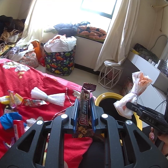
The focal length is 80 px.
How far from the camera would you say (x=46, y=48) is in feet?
3.19

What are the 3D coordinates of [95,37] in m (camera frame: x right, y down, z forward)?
(0.204, -0.807, 1.218)

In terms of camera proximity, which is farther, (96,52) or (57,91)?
(96,52)

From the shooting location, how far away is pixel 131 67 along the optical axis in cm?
129.3

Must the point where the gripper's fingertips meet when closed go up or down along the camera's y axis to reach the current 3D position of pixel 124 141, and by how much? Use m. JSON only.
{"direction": "down", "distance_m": 0.023}

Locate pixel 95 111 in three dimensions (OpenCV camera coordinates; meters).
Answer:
(0.012, 0.031, 0.086)

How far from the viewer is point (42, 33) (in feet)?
3.93

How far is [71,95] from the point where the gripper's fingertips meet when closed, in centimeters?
21.9

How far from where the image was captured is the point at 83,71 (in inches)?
62.57

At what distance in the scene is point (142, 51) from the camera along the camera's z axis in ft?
3.12

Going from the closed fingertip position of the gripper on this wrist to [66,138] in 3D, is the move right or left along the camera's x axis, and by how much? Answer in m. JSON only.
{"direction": "left", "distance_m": 0.051}

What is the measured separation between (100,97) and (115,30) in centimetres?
116.5

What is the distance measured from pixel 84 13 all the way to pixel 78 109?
204.9cm

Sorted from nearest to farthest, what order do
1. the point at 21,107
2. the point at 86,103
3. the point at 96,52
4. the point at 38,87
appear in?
the point at 86,103, the point at 21,107, the point at 38,87, the point at 96,52

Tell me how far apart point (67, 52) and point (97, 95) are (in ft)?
2.50

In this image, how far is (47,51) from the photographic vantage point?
998 millimetres

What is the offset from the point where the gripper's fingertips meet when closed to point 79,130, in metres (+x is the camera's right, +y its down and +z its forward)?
(-0.005, 0.031, -0.036)

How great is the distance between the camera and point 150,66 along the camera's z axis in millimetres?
551

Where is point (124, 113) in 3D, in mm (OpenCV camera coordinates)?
(108, 80, 185)

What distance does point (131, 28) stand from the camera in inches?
32.38

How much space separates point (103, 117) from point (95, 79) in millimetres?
1419

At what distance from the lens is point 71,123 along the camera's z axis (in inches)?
2.82

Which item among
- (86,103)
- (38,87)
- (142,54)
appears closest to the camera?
(86,103)

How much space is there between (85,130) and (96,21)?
84.39 inches

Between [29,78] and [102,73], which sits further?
[102,73]

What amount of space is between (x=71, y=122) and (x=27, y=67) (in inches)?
19.34

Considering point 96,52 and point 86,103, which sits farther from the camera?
point 96,52
